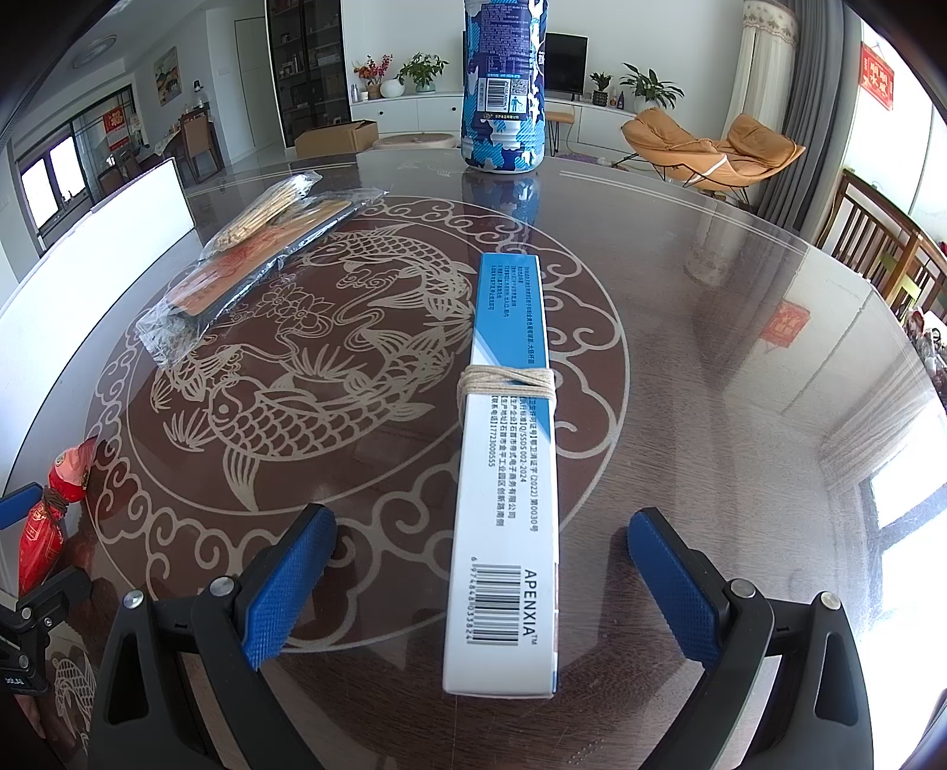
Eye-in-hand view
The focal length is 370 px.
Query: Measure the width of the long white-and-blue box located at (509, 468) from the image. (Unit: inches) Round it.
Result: 1 inch.
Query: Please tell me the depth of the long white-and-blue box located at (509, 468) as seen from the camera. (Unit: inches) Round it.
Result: 3 inches.
